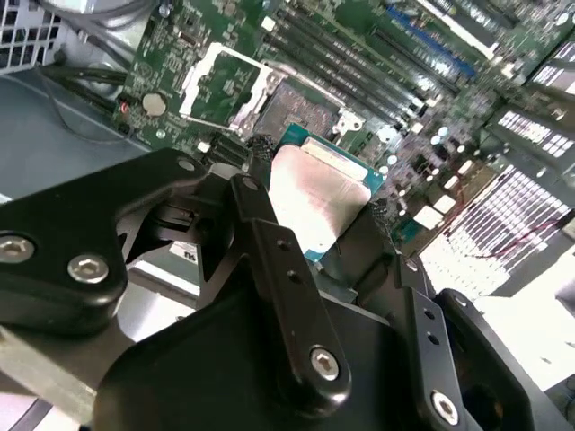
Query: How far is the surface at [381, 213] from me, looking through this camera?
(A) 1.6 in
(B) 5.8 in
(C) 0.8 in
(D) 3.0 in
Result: B
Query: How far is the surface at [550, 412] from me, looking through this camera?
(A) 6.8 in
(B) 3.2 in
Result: B
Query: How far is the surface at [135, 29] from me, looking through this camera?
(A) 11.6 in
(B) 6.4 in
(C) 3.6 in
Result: A
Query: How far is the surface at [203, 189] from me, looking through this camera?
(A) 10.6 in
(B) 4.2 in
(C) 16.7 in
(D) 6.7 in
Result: B
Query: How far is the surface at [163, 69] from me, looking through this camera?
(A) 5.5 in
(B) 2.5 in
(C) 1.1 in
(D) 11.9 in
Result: D
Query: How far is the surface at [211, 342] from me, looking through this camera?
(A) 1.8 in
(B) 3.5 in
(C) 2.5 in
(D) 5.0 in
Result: C
